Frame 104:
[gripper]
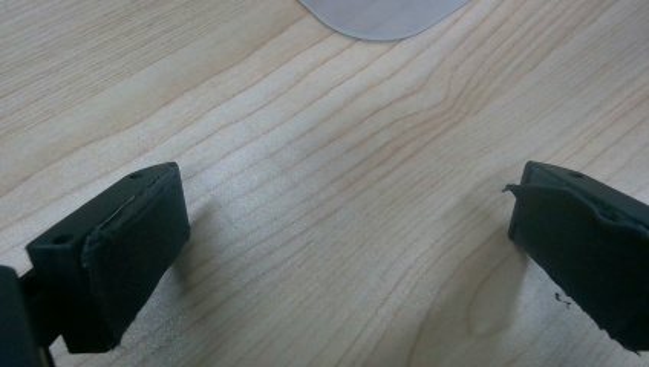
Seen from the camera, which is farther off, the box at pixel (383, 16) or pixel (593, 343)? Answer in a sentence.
For the box at pixel (383, 16) versus pixel (593, 343), the deeper object is the box at pixel (383, 16).

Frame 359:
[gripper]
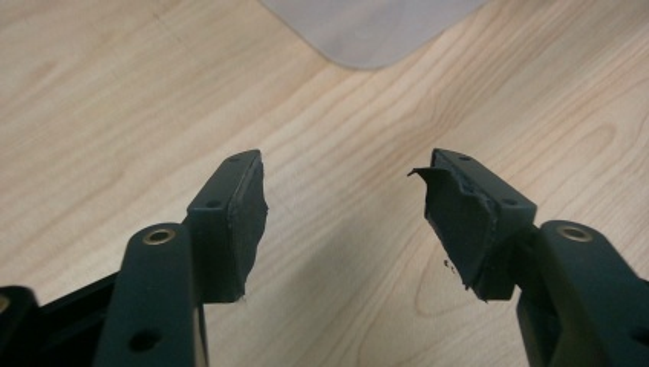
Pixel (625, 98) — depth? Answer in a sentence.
Along the camera's viewing axis, pixel (625, 98) is 16.3 cm out.

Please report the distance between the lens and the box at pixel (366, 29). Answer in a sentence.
The z-distance from the camera to the box at pixel (366, 29) is 18.7 cm.

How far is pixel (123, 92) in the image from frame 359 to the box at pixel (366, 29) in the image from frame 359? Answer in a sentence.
The distance separating pixel (123, 92) in the image from frame 359 and the box at pixel (366, 29) in the image from frame 359 is roughly 13.8 cm.

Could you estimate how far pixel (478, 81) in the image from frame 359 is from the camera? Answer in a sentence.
The picture puts pixel (478, 81) in the image from frame 359 at a depth of 17.0 cm.

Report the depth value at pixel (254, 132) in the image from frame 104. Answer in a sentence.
Measured from the camera, pixel (254, 132) in the image from frame 104 is 11.1 cm away.

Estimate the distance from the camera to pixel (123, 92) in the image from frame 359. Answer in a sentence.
The picture puts pixel (123, 92) in the image from frame 359 at a depth of 17.8 cm.

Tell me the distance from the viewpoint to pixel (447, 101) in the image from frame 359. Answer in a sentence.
In camera coordinates, pixel (447, 101) in the image from frame 359 has a depth of 16.6 cm.

